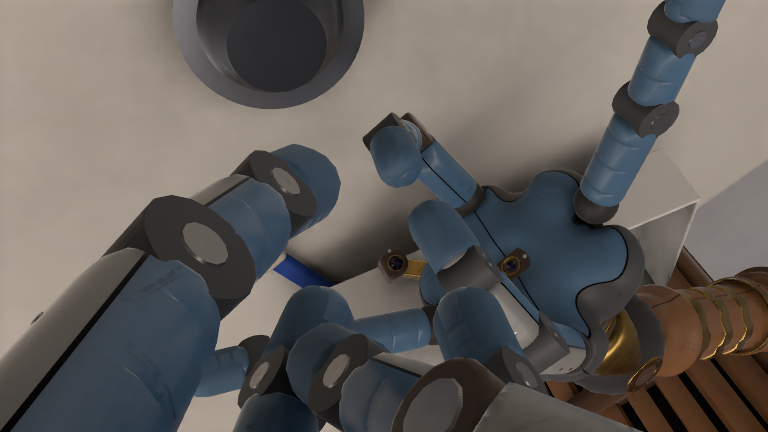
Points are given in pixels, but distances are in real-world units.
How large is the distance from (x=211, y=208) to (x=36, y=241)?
0.41 metres

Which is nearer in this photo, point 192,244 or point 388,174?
point 192,244

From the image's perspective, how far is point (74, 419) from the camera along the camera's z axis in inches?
2.50

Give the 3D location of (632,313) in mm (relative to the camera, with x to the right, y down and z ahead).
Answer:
(177, 70, 447)

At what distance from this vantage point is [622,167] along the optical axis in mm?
305

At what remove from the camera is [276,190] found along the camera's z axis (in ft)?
0.44

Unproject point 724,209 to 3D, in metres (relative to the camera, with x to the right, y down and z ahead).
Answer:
(1.137, -0.022, 2.091)

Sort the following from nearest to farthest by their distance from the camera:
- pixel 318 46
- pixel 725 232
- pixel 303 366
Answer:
pixel 303 366, pixel 318 46, pixel 725 232

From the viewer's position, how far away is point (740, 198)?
81.69 inches

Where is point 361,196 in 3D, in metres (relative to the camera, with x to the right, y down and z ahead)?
(-0.018, -0.015, 0.496)

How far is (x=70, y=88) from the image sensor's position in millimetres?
391

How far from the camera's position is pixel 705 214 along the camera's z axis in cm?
208.4

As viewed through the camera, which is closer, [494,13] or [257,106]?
[257,106]

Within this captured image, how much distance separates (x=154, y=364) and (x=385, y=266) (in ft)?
1.17

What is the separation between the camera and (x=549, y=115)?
0.49 metres

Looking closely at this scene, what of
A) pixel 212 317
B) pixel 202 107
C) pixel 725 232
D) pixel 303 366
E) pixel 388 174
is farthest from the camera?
pixel 725 232

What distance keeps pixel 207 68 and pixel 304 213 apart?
25.1 cm

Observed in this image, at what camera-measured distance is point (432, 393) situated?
0.10 metres

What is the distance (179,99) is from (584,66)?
0.29 meters

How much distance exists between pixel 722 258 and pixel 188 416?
2166 mm

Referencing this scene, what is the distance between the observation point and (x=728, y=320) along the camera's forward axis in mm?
535

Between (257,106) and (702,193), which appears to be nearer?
(257,106)

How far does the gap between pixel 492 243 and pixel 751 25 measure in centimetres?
29.9
